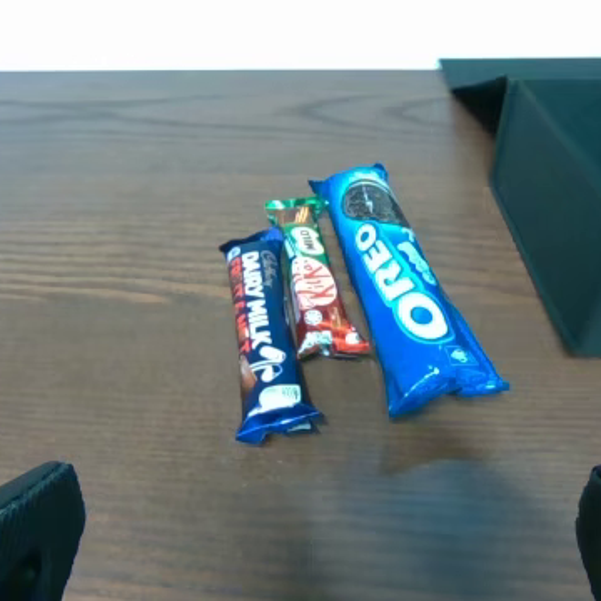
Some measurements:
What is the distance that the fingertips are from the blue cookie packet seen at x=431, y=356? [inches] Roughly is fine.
7 in

